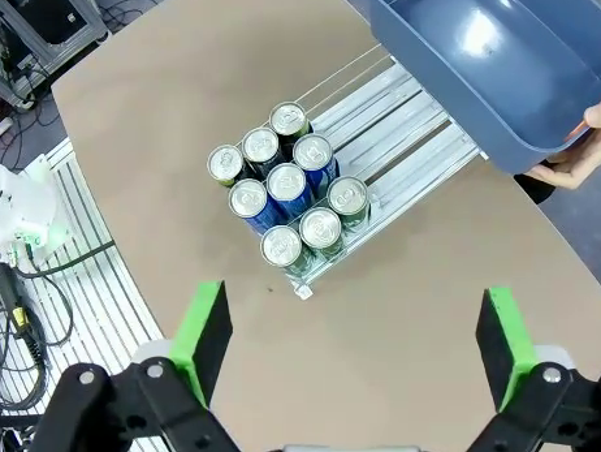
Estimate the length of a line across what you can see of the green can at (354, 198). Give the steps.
Physical size ≈ 4.9 cm
Edges: (334, 211), (367, 190)
Size in pixels = √((367 − 334)² + (211 − 190)²) = 39 px
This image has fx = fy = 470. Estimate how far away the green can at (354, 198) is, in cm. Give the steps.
Distance from the camera = focal length × physical size ÷ size in pixels = 470 × 4.9 ÷ 39 = 59.1 cm
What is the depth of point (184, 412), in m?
0.082
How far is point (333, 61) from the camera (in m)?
0.815
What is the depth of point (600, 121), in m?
0.386
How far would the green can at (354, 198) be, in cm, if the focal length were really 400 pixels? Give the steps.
Distance from the camera = focal length × physical size ÷ size in pixels = 400 × 4.9 ÷ 39 = 50.3 cm
